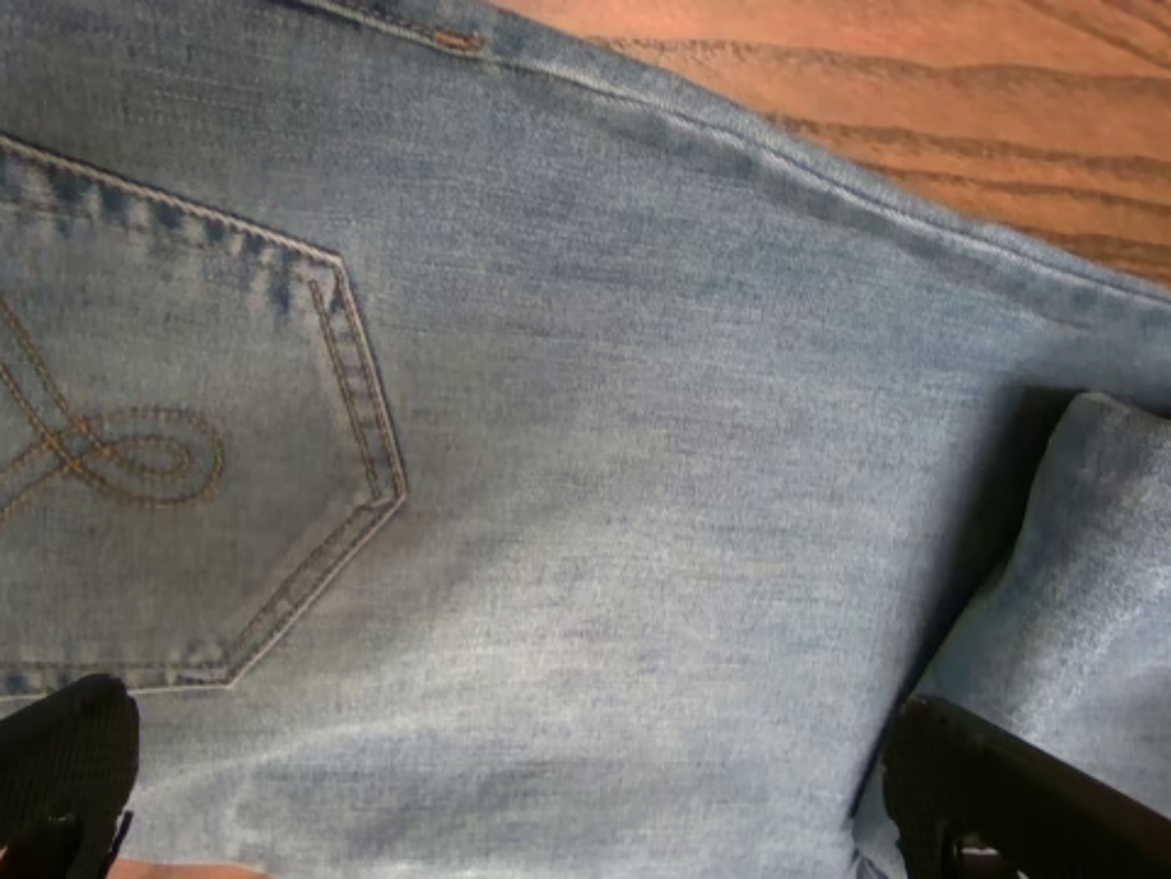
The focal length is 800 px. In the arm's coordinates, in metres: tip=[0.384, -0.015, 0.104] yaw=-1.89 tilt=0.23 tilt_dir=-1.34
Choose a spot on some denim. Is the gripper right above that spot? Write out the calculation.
Denim: pixel (354, 379)
Going straight down, the gripper lands at: (428, 429)
Error right in the picture ≈ -0.017 m
Error up in the picture ≈ 0.013 m
Picture right, in the arm's axes = (cos(yaw), sin(yaw)) = (cos(-1.89), sin(-1.89)) = (-0.314, -0.949)
Picture up, in the arm's axes = (-sin(yaw), cos(yaw)) = (0.949, -0.314)
Move = error right × picture right + error up × picture up = -0.017 × (-0.314, -0.949) + 0.013 × (0.949, -0.314) = (0.018, 0.012) m
New position = tip + move = (0.384, -0.015) + (0.018, 0.012) = (0.402, -0.003) m
Length of the move = √(0.018² + 0.012²) = 0.022 m
Lined up (within 0.02 m)? 0.022 ≥ 0.02, so no
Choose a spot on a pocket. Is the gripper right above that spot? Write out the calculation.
Pocket: pixel (67, 460)
Going straight down, the gripper lands at: (428, 429)
Error right in the picture ≈ -0.085 m
Error up in the picture ≈ -0.003 m
Picture right, in the arm's axes = (cos(yaw), sin(yaw)) = (cos(-1.89), sin(-1.89)) = (-0.314, -0.949)
Picture up, in the arm's axes = (-sin(yaw), cos(yaw)) = (0.949, -0.314)
Move = error right × picture right + error up × picture up = -0.085 × (-0.314, -0.949) + (-0.003) × (0.949, -0.314) = (0.024, 0.082) m
New position = tip + move = (0.384, -0.015) + (0.024, 0.082) = (0.408, 0.067) m
Length of the move = √(0.024² + 0.082²) = 0.085 m
Lined up (within 0.02 m)? 0.085 ≥ 0.02, so no
